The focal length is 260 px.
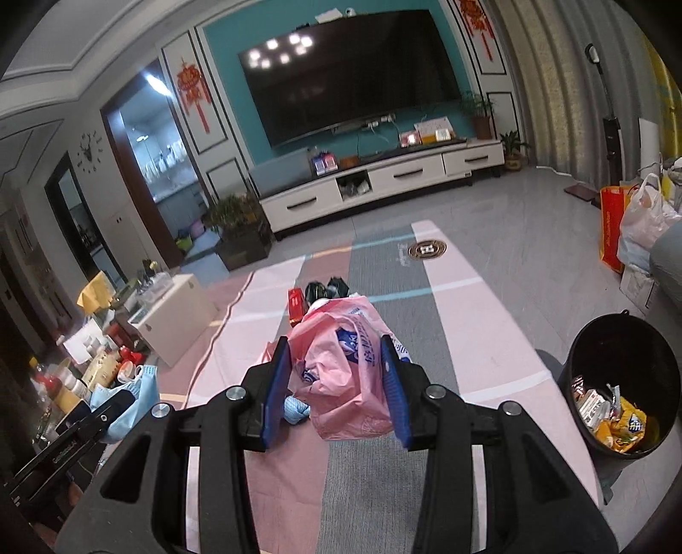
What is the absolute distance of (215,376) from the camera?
0.402m

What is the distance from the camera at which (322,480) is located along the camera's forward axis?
220 millimetres

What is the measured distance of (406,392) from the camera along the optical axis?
0.265 feet

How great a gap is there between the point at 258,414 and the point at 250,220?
2.169 meters

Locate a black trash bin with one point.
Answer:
(627,384)

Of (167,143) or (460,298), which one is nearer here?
(460,298)

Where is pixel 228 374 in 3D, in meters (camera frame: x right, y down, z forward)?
(-0.187, 0.167, 0.398)

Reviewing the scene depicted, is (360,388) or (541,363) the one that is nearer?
(360,388)

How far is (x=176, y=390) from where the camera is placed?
39.4 centimetres

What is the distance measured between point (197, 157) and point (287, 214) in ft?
3.502

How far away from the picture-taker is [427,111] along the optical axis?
1.801 meters

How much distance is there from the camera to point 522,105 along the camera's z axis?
64.45 inches

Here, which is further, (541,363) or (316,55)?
(316,55)

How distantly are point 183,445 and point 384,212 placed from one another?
195.8 centimetres

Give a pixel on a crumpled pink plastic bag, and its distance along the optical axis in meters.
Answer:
(345, 371), 0.110 meters

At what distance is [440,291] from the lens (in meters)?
0.412

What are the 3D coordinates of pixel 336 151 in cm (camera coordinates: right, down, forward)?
(-1.8, -103.3, 198.5)

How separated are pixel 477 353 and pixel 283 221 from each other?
1.889 m

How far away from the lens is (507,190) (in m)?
1.615

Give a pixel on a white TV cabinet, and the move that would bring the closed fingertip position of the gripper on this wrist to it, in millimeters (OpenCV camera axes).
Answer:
(375,183), offset (279, -734, 1744)
